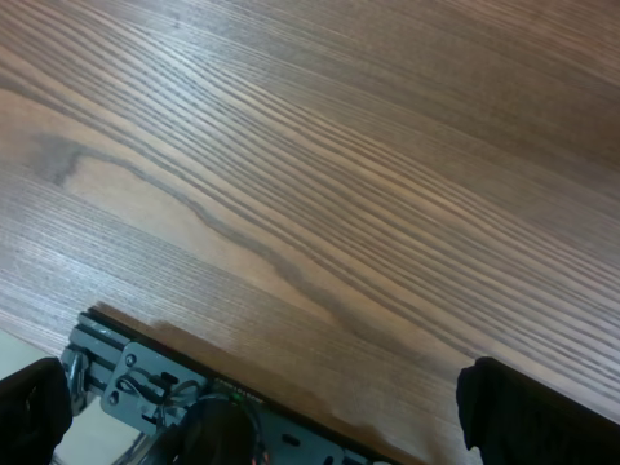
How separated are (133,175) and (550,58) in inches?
13.69

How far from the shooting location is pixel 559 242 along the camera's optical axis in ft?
1.15

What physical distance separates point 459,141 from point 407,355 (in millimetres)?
180

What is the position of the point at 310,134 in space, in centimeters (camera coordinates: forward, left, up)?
(34.4, 0.1, 8.0)

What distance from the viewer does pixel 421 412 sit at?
360mm

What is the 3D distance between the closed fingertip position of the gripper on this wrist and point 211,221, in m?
0.27

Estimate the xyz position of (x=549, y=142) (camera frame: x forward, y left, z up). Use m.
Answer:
(0.346, -0.187, 0.071)

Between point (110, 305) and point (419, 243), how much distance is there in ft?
0.88

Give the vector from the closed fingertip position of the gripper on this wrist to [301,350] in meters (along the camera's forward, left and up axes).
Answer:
(0.261, -0.002, -0.066)

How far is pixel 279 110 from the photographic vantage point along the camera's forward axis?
0.34m

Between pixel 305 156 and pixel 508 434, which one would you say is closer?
pixel 508 434

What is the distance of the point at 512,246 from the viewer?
35.1cm

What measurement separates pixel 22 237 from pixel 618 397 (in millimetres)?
519

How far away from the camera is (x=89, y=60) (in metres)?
0.34

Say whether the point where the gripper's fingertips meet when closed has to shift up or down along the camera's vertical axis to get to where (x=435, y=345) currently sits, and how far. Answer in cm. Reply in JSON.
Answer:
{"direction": "down", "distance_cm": 5.9}

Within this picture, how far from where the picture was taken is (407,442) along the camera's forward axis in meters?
0.36

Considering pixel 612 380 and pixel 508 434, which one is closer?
pixel 508 434

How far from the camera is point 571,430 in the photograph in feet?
0.23

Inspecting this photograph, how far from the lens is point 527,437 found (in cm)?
8.2

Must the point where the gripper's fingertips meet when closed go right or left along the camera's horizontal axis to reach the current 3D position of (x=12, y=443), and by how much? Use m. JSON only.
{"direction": "left", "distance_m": 0.047}

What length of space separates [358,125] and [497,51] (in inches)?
4.80

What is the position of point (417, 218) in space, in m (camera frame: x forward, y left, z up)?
(0.349, -0.086, 0.011)

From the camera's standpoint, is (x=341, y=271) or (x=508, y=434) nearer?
(x=508, y=434)

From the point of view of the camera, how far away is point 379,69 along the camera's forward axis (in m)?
0.34

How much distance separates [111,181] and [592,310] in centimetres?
40.9
